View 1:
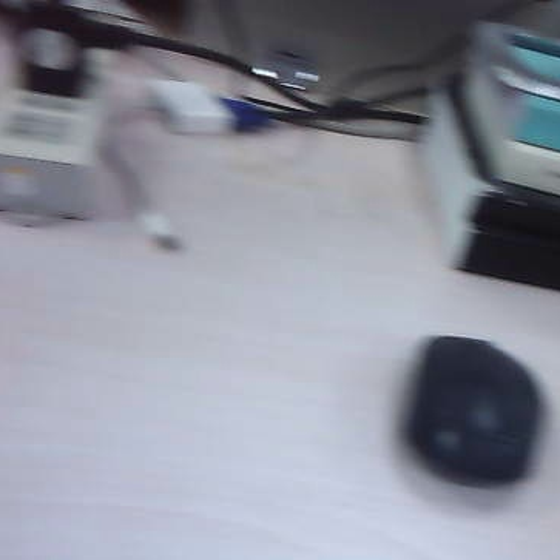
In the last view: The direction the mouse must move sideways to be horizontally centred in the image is left.
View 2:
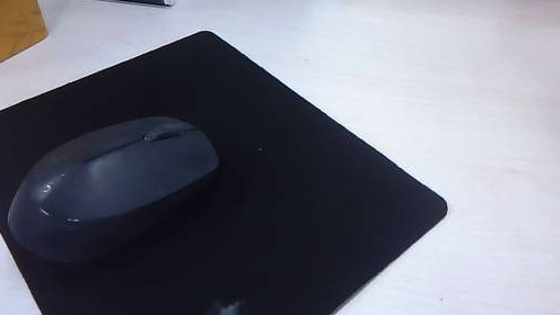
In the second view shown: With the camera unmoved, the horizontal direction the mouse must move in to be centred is right.
